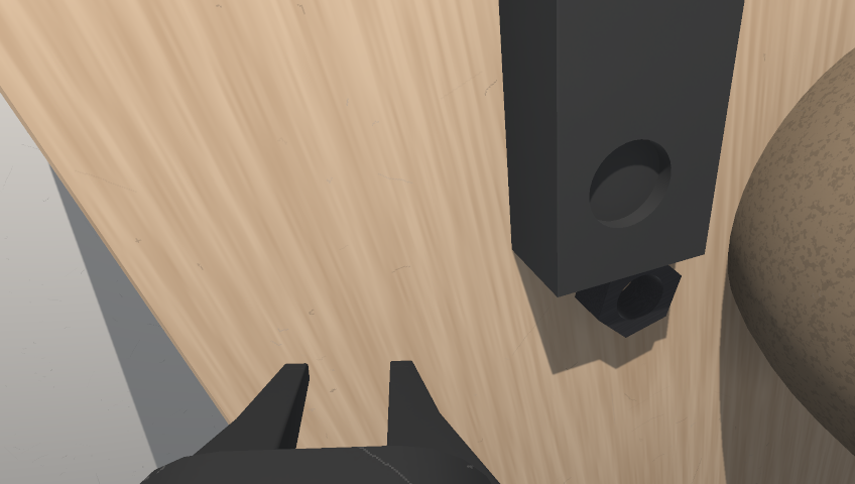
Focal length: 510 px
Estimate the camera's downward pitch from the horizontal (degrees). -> 59
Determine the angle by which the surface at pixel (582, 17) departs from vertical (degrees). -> 90
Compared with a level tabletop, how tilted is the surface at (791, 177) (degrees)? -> 69
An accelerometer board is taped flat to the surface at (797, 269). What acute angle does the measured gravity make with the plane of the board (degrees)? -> 11
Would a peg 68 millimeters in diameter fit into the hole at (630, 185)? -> No
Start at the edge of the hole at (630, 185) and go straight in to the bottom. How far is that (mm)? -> 6
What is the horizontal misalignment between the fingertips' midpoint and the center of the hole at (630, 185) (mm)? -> 110
